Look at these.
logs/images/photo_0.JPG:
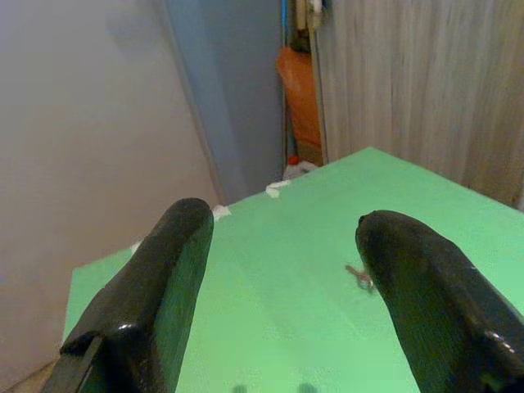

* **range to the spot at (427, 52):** 59 cm.
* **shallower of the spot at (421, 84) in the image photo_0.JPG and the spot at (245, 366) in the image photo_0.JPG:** The spot at (245, 366) in the image photo_0.JPG.
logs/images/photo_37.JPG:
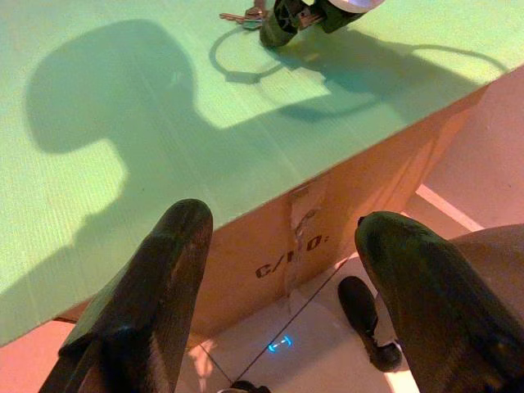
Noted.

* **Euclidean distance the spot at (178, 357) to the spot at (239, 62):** 28 cm.
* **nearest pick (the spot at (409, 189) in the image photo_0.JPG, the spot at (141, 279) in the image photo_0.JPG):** The spot at (141, 279) in the image photo_0.JPG.
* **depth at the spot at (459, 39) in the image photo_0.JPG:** 54 cm.
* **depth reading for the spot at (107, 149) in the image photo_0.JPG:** 80 cm.
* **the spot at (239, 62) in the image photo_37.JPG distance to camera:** 30 cm.
